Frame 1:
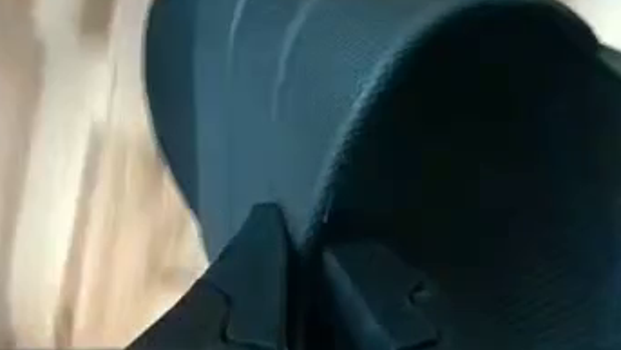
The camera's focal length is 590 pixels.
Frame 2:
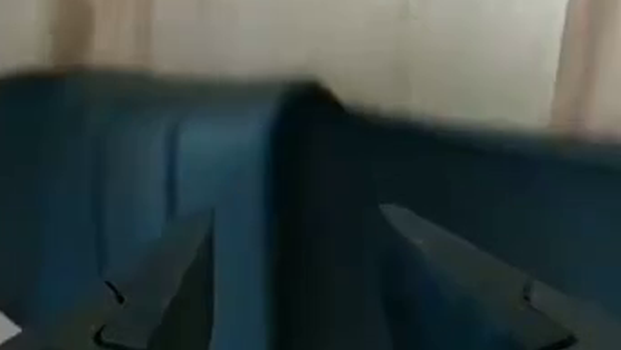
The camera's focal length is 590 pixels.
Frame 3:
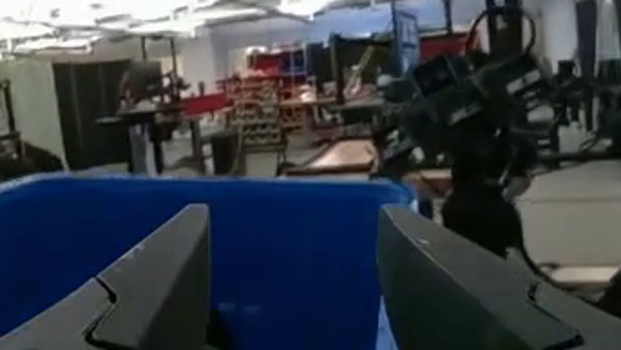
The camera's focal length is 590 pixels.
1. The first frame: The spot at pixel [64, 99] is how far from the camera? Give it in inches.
Approximately 11.6 in
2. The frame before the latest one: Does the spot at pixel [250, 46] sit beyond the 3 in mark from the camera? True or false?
True
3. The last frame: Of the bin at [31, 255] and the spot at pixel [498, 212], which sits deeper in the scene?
The spot at pixel [498, 212]
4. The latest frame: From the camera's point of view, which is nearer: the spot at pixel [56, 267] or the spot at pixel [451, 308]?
The spot at pixel [451, 308]
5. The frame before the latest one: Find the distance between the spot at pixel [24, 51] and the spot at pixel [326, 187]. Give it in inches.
Approximately 4.6 in
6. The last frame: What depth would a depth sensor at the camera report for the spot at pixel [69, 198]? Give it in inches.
Approximately 26.0 in
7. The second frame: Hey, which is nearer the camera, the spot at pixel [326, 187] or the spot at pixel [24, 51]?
The spot at pixel [326, 187]
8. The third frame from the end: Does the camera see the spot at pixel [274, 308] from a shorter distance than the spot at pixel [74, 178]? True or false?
True
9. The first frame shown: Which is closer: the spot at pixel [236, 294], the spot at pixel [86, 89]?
The spot at pixel [236, 294]
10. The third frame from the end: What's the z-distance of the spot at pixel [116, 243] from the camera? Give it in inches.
Approximately 12.0 in
